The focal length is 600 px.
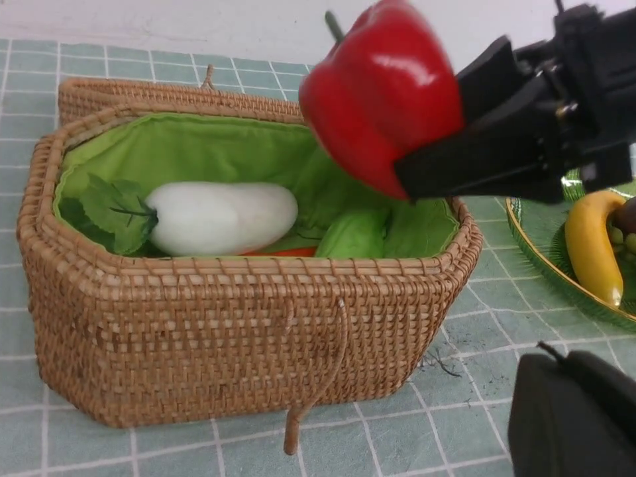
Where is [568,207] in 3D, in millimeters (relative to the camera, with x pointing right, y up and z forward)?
(265, 33, 632)

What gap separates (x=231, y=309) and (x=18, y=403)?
6.19 inches

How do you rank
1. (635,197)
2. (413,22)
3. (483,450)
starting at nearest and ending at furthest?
(413,22) < (483,450) < (635,197)

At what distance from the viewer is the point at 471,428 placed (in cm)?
40.4

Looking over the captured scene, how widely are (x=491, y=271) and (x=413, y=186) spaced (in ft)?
0.823

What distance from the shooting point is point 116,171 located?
0.406 meters

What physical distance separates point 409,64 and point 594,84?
0.266ft

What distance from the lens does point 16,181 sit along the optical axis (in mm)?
502

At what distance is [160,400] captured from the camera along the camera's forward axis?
34.7 centimetres

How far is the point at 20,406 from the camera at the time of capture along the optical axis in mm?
360

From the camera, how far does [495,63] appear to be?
301 millimetres

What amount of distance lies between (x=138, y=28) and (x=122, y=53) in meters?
0.034

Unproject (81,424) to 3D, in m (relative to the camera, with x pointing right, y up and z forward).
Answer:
(-0.141, -0.111, 0.360)

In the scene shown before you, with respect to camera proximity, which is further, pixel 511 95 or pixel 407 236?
pixel 407 236

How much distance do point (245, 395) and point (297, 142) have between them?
0.585ft

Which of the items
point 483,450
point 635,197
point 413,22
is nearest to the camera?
point 413,22

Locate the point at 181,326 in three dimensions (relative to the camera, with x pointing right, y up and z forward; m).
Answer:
(-0.070, -0.046, 0.310)

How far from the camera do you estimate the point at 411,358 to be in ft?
1.253

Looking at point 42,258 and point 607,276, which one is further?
point 607,276

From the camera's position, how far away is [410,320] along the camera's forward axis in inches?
13.65

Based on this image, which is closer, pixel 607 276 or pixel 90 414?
pixel 90 414

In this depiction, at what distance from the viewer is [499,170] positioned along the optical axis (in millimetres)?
287

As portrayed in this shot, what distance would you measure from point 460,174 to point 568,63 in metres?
0.068
